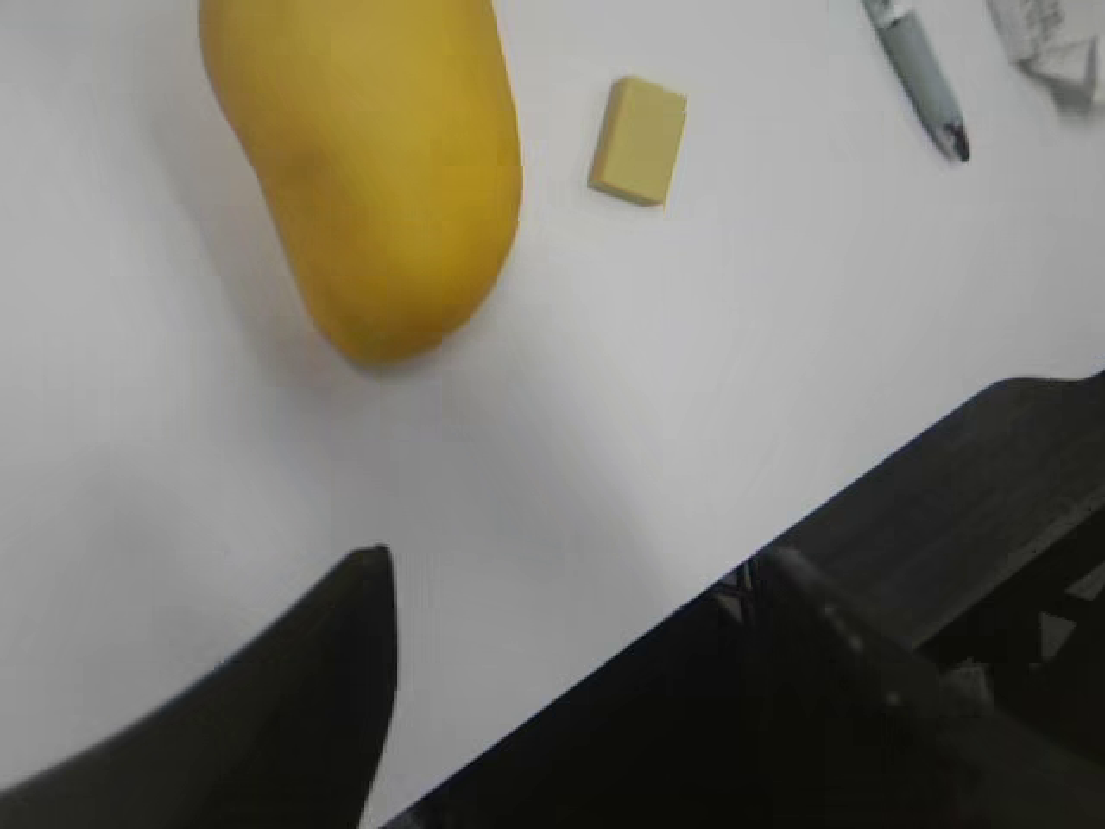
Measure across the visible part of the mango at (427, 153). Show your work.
Actual size ≈ 5.8 cm
Edges: (263, 189), (518, 134)
Size in the image = √((518 - 263)² + (189 - 134)²) = 261 px
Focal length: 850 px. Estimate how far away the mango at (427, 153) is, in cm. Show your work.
Distance = focal length × actual size / size in the image = 850 × 5.8 / 261 = 18.9 cm
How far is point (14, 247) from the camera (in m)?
0.19
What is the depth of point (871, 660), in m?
0.09
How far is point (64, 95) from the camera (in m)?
0.20
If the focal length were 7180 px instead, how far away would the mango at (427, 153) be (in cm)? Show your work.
Distance = focal length × actual size / size in the image = 7180 × 5.8 / 261 = 159.6 cm
